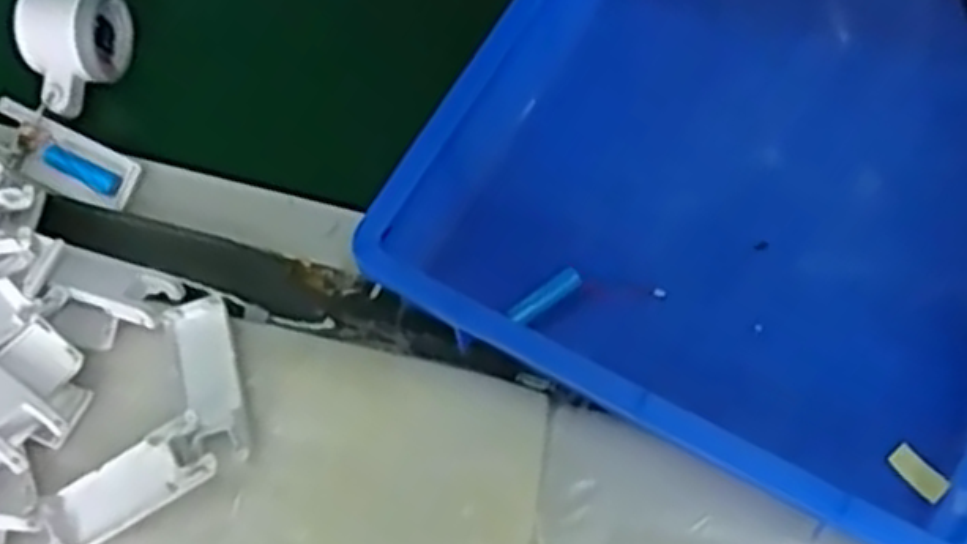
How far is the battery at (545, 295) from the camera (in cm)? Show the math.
Edges: (512, 321), (579, 273)
True span ≈ 4.9 cm
Span in the image = √((579 - 512)² + (321 - 273)²) = 82 px
Focal length ≈ 1050 px
Distance from the camera = focal length · true span / span in the image = 1050 · 4.9 / 82 = 62.7 cm
